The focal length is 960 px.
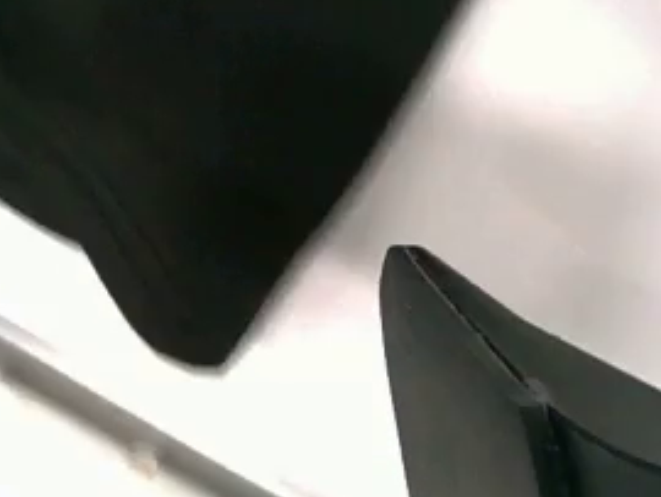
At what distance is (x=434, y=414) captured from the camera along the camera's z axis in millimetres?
119

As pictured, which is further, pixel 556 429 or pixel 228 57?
pixel 228 57

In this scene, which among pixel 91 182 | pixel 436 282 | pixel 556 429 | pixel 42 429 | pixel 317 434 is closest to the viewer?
pixel 556 429

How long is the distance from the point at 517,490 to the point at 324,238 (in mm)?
129

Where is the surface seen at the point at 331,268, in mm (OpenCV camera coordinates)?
(0, 4, 218)

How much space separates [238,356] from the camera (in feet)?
0.81

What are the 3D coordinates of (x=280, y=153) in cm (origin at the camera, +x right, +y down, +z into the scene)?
(-1.1, -2.0, 20.0)

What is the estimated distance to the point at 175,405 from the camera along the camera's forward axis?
0.27 meters

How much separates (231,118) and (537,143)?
61 millimetres

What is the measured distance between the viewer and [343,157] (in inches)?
7.72

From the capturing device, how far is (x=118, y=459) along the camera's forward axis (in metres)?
0.29

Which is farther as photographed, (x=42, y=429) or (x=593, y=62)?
(x=42, y=429)

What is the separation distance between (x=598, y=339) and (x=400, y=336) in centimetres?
7.6

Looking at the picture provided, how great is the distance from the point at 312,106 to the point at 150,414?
0.411 feet

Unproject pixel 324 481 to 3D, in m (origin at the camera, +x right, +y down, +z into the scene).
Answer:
(-0.002, 0.062, 0.265)

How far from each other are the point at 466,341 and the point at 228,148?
0.11m

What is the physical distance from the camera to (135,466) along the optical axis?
0.949ft

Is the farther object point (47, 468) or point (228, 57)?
point (47, 468)

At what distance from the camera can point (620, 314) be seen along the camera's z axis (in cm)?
19.8

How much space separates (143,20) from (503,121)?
75 millimetres

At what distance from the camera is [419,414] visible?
4.99 inches

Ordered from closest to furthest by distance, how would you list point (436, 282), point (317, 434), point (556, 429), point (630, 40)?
point (556, 429) < point (436, 282) < point (630, 40) < point (317, 434)

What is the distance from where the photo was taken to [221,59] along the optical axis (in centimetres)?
19.1
